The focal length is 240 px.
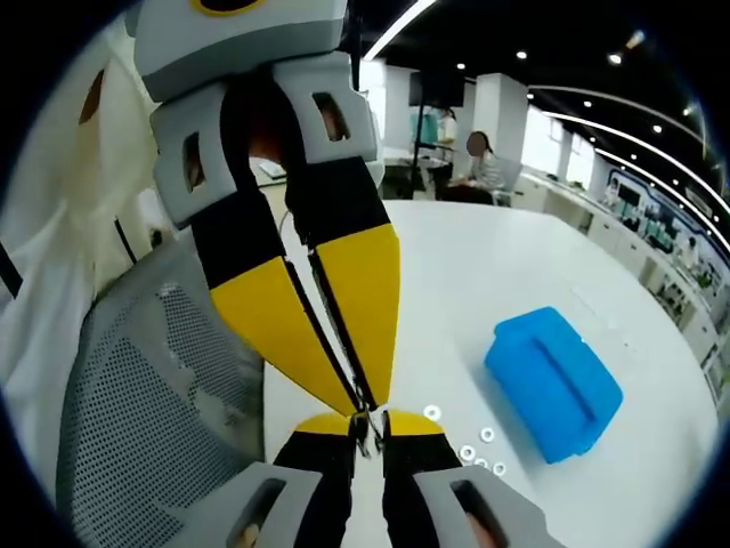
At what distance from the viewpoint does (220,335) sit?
212mm

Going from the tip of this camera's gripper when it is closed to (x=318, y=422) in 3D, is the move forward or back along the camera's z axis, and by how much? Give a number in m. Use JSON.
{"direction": "back", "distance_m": 0.041}

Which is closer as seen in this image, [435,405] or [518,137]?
[435,405]

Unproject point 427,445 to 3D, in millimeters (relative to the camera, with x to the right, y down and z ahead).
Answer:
(20, 52, 69)

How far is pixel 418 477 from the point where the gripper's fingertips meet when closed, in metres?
0.08

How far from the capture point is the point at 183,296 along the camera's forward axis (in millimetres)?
181

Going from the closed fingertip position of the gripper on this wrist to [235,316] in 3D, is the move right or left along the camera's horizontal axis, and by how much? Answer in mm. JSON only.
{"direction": "left", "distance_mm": 39}

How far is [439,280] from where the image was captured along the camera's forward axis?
14.62 inches

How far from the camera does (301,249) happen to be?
1.421 ft

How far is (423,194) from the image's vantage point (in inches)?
86.20

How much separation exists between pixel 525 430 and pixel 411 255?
338mm

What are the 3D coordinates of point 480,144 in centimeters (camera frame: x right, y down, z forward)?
(104.2, -137.1, 174.5)

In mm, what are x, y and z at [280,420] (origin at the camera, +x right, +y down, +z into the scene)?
(-80, 116, 188)

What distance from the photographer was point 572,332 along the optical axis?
0.705ft

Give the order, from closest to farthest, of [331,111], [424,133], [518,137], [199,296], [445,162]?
[331,111], [199,296], [424,133], [445,162], [518,137]

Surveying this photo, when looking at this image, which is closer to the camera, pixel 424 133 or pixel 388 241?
pixel 388 241

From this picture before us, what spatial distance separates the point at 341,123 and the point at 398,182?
2.54 metres

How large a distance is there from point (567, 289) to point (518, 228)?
30.5 centimetres

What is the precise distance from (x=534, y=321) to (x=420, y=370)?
6.20 inches

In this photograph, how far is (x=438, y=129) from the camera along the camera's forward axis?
1435 millimetres

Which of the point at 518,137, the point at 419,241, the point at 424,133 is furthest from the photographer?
the point at 518,137

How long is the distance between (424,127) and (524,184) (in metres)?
2.05

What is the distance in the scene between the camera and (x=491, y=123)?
9.410 feet

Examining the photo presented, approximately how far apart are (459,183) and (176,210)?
241.1 cm

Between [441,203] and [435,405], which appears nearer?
[435,405]

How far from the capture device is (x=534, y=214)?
795mm

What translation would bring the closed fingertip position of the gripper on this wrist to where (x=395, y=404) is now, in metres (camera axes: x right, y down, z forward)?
(0.022, 0.043, 0.084)
